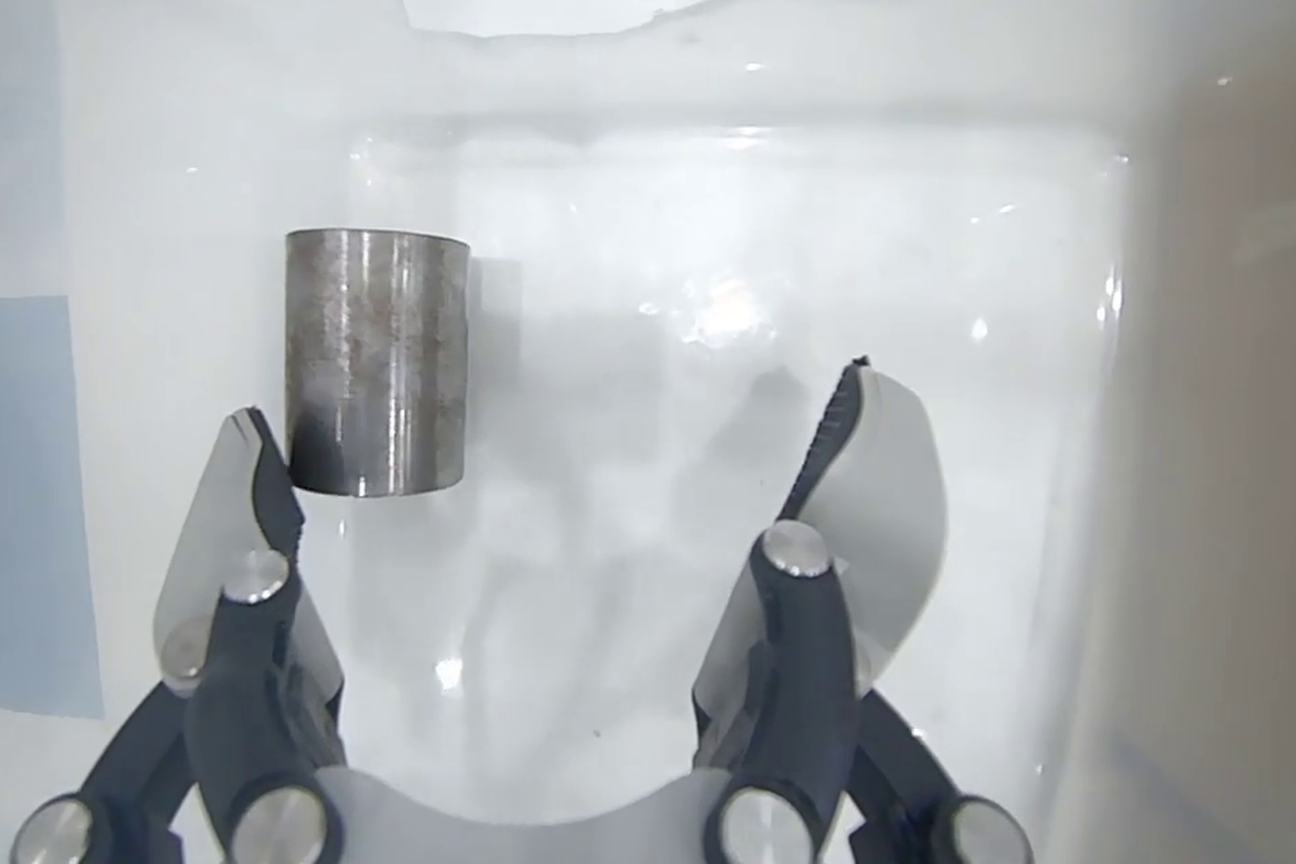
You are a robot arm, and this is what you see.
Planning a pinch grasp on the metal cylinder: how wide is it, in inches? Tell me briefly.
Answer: Around 1.4 inches across.
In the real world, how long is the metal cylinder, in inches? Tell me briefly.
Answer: I'd guess 2.0 inches.
